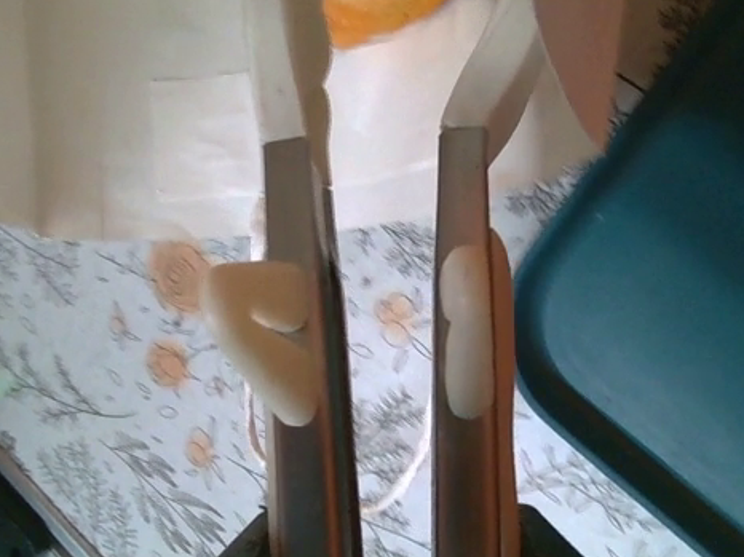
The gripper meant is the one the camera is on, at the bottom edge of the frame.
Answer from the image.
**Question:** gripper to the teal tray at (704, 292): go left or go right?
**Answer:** right

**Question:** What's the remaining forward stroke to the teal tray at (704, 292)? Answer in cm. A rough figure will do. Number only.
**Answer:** 8

